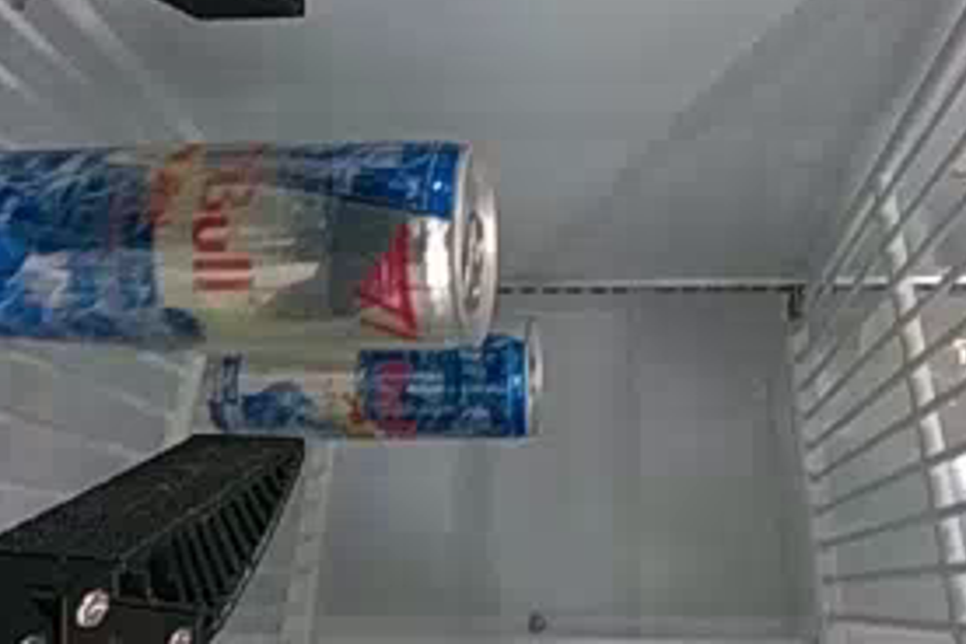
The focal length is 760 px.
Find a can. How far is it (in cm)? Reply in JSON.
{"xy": [239, 250], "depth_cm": 16.8}
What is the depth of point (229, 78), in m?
0.280
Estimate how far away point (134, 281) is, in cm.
17.0
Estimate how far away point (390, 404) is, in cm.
30.1
